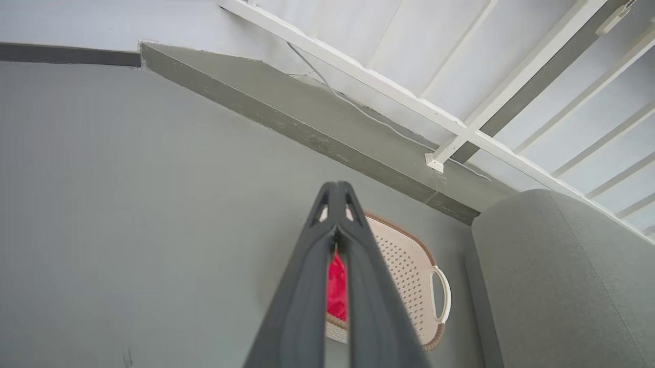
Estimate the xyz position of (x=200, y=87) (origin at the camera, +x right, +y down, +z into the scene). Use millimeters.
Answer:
(-382, -265, 747)

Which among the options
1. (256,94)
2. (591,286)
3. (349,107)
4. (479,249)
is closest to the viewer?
(591,286)

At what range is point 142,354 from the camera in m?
0.348

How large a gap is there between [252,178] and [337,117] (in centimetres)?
38.7

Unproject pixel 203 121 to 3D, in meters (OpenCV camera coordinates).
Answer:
(-0.348, -0.153, 0.703)

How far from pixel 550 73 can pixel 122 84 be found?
1.342 metres

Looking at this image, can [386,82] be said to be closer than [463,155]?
Yes

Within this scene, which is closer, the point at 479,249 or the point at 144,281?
the point at 144,281

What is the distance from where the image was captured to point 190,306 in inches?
16.34

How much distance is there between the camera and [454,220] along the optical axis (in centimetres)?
88.6

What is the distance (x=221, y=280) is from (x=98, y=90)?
594 millimetres

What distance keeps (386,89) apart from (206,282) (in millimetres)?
693

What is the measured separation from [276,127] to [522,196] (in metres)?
0.705

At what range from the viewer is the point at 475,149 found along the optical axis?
1.051m

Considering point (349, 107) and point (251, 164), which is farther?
point (349, 107)

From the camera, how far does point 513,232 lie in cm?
58.1

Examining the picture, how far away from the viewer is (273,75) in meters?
0.877

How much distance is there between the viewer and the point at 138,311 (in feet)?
1.248

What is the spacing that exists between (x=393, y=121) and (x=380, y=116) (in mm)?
63

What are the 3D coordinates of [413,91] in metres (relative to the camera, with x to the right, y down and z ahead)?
(0.282, -0.273, 0.811)

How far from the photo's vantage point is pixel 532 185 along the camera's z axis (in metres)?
1.115

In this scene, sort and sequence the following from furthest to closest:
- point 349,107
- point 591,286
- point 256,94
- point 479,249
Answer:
point 349,107
point 256,94
point 479,249
point 591,286

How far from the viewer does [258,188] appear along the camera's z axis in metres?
0.632
